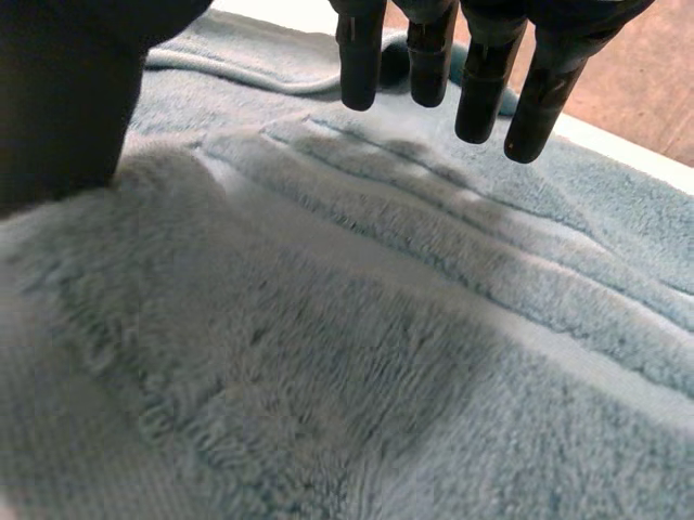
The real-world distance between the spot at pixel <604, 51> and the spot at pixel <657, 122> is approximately 13 centimeters.
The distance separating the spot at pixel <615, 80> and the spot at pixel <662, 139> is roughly 11 centimeters.
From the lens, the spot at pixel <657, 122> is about 59 centimeters away.
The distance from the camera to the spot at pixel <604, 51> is 61 centimeters.
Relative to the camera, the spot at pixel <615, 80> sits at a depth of 61 centimeters.
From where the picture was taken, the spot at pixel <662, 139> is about 59 centimeters away.
